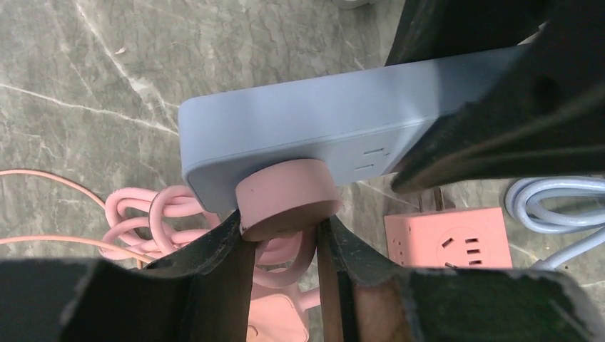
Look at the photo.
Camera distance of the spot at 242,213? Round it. approx. 4 inches
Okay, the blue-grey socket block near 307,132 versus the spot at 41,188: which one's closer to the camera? the blue-grey socket block near 307,132
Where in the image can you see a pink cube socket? 448,238
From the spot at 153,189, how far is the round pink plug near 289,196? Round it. approx. 7 inches
